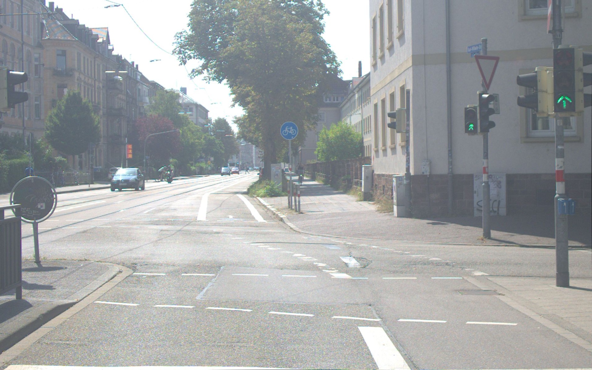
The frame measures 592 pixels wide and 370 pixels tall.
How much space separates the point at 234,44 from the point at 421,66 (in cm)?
3794

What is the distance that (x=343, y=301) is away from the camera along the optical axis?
12349mm

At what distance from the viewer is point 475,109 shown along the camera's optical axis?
26.5 m

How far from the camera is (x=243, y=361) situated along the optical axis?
332 inches

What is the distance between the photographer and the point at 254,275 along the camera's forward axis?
48.2ft

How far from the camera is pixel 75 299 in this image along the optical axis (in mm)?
11912

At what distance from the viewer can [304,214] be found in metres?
31.5

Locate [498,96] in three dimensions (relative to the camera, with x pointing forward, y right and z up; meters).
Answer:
(26.31, 5.10, 2.10)

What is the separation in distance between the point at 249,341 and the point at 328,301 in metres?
2.99

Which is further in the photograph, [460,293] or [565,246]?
[565,246]

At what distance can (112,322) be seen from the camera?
10.3 meters

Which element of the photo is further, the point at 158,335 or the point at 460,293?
the point at 460,293

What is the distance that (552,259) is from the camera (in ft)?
55.8

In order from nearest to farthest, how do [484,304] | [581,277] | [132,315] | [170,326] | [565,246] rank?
[170,326] → [132,315] → [484,304] → [581,277] → [565,246]

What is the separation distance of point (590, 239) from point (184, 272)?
378 inches

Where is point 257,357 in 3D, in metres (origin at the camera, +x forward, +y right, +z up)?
(8.62, -0.30, -1.43)

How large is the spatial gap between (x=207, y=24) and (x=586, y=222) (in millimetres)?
43340

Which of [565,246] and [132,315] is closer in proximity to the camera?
[132,315]

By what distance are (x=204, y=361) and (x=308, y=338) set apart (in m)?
1.48

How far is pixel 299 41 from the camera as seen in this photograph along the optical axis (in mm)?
56541

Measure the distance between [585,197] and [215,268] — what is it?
13.0 metres

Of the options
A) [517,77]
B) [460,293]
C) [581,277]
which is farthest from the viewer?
[517,77]

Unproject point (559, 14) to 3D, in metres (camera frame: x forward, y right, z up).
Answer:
(25.72, 6.47, 4.04)
